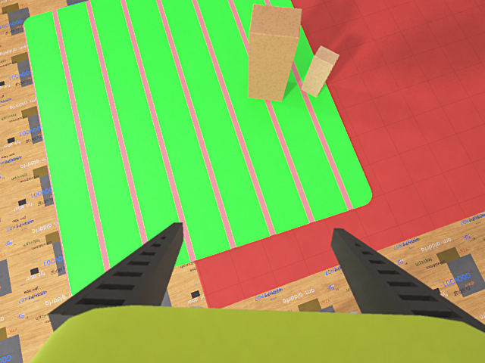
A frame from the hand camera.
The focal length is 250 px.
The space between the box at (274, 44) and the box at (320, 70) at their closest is 2.4cm.
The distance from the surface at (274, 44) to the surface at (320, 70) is 7.9cm.
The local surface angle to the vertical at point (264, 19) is 90°.
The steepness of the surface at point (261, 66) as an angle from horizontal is 90°.
